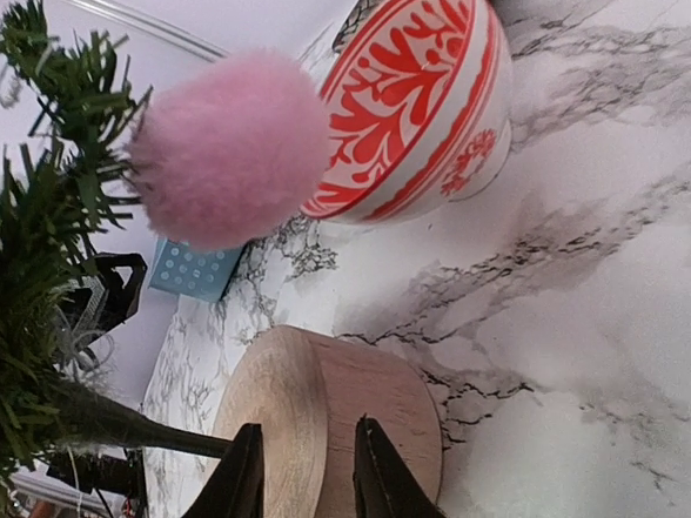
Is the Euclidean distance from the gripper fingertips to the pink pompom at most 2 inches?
no
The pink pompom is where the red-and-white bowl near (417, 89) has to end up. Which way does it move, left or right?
left
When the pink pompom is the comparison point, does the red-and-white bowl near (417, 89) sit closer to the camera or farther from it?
farther
